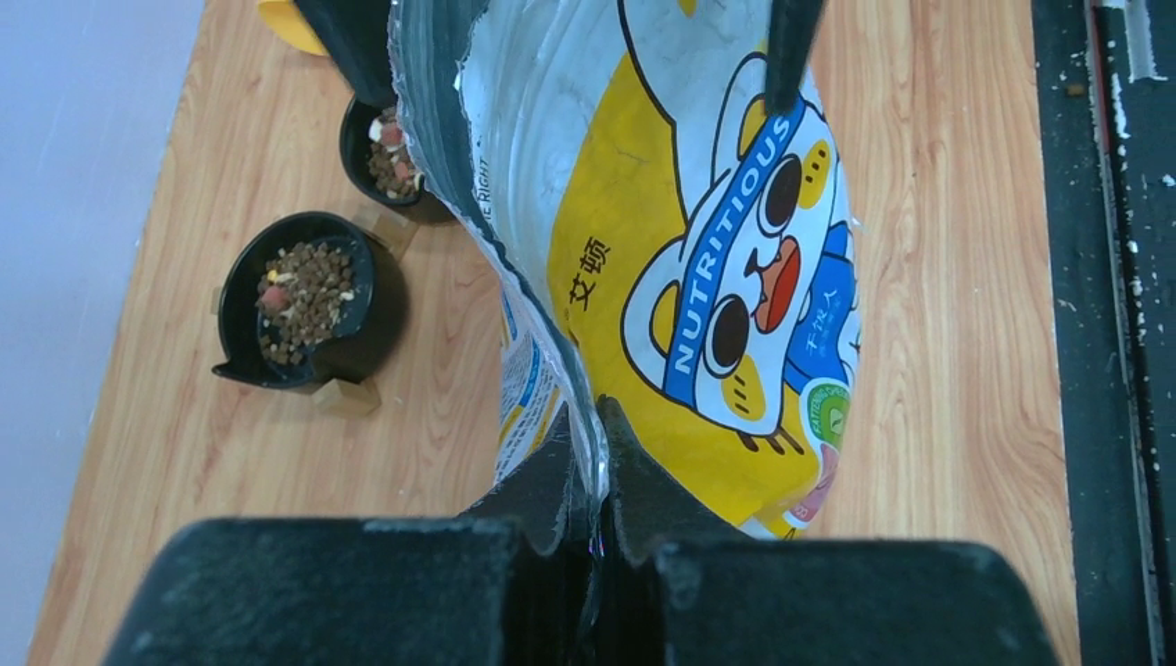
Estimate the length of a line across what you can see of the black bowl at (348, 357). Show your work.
Physical size ≈ 13.4 cm
Edge pixels: (221, 293), (406, 310)
Size in the image = sqrt((406 - 221)^2 + (310 - 293)^2) = 186 px
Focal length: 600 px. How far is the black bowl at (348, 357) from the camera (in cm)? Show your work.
Distance = focal length * physical size / size in the image = 600 * 13.4 / 186 = 43.2 cm
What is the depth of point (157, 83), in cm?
55.1
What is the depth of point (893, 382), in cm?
34.7
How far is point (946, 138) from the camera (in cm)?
37.0
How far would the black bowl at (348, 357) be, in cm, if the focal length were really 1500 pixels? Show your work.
Distance = focal length * physical size / size in the image = 1500 * 13.4 / 186 = 108.1 cm
